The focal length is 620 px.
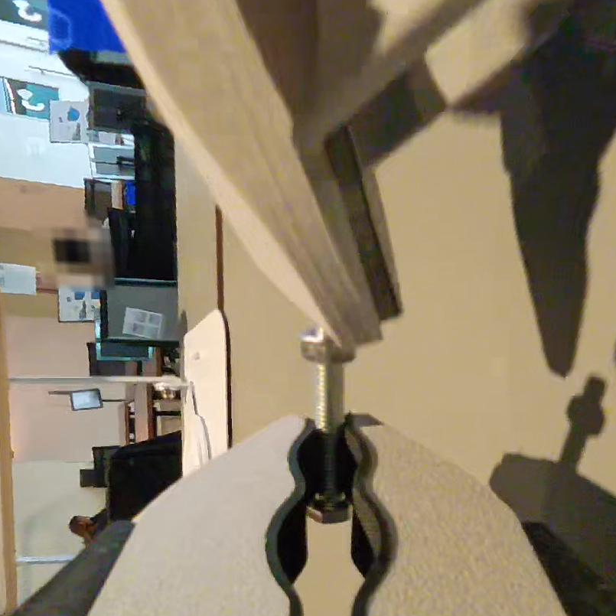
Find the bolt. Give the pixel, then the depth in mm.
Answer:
(330, 402), 118 mm

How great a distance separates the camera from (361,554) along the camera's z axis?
0.320 ft

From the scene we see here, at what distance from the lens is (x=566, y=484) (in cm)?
12.9

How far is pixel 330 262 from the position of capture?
0.303 ft

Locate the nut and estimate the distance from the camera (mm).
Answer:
(328, 512), 118 mm

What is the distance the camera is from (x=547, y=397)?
0.459ft

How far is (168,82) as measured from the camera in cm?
8.5

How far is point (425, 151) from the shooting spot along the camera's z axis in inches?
8.04
